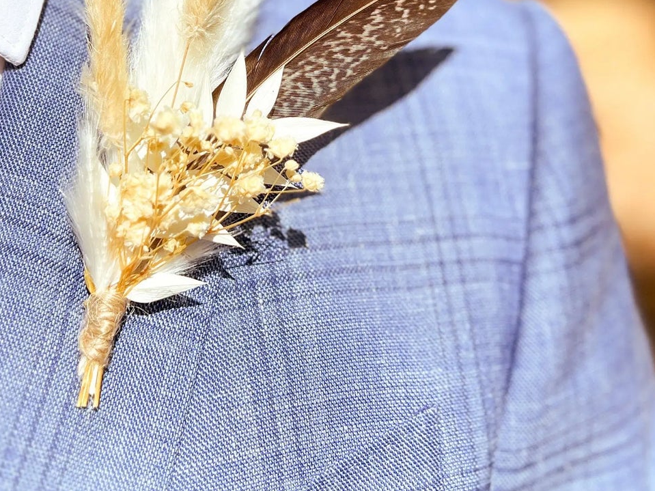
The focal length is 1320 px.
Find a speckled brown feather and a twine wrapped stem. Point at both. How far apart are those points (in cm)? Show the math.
Speckled brown feather: pixel (367, 22), depth ≈ 32.2 cm
Twine wrapped stem: pixel (98, 342), depth ≈ 31.2 cm
Offset across the image ≈ 10.0 cm
Depth offset = 32.2 − 31.2 = 1.0 cm
Total distance = √(offset across the image² + depth offset²) = √(10.0² + 1.0²) = 10.0 cm
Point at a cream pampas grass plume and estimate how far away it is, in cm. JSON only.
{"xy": [205, 91], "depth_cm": 31.7}
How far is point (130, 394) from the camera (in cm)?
31.8
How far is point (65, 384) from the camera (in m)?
0.314
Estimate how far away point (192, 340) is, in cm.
32.7
